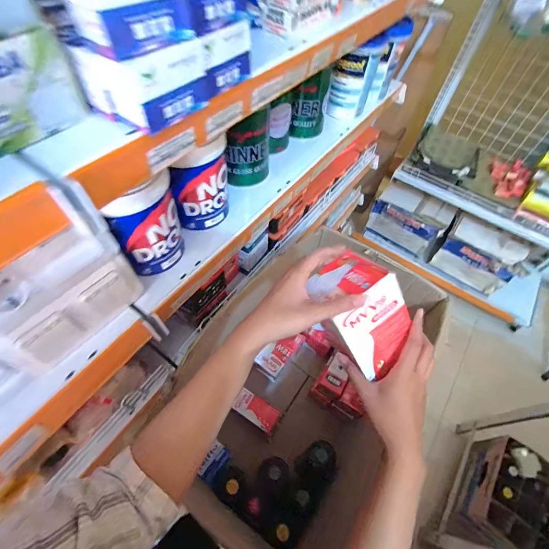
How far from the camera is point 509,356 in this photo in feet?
5.41

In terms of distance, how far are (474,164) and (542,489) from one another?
1.25 meters

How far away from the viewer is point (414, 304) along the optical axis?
0.66m

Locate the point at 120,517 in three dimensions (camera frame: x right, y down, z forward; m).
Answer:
(-0.133, 0.211, 0.265)

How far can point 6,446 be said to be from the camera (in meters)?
0.32

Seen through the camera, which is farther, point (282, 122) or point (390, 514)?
point (282, 122)

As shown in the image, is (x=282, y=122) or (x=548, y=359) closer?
(x=282, y=122)

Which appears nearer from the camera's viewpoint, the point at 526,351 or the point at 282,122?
the point at 282,122

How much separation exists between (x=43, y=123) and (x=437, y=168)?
154.3 cm

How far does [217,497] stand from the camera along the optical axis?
0.66 m

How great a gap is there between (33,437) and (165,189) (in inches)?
12.21

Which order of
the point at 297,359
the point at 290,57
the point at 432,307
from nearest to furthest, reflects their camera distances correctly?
1. the point at 290,57
2. the point at 432,307
3. the point at 297,359

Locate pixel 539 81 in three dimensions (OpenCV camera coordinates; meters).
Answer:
(1.151, -0.840, 1.315)

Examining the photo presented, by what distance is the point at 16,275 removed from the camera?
11.76 inches

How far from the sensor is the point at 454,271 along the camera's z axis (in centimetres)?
164.0

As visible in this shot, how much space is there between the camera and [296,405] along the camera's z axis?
0.91 m

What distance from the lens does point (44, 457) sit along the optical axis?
17.85 inches

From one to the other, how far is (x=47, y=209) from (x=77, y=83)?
4.39 inches

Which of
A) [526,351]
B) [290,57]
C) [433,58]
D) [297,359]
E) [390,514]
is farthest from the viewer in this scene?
[526,351]

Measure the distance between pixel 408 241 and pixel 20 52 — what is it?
5.675 ft

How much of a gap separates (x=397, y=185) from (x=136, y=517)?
172.9 cm

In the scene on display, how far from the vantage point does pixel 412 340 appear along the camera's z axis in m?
0.34

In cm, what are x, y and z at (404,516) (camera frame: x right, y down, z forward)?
(12.5, 23.3, 29.4)
